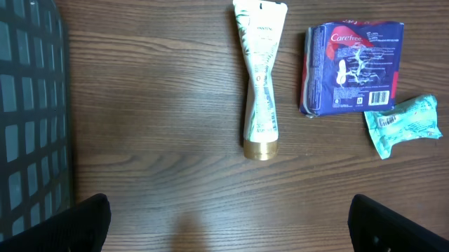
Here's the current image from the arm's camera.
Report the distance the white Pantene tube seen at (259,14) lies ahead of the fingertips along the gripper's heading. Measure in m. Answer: About 0.249 m.
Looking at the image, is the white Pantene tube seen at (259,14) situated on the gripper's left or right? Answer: Right.
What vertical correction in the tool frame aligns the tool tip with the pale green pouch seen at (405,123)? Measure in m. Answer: 0.080 m down.
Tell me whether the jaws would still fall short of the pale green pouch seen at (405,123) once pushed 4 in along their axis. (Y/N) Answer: Y.
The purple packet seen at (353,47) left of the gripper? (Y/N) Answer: N.
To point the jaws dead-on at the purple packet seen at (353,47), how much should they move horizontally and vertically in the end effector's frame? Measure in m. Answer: 0.164 m right and 0.036 m up.
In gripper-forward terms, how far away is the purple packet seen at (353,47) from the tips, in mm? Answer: About 234 mm.
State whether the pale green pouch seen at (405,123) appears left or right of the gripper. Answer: Right.
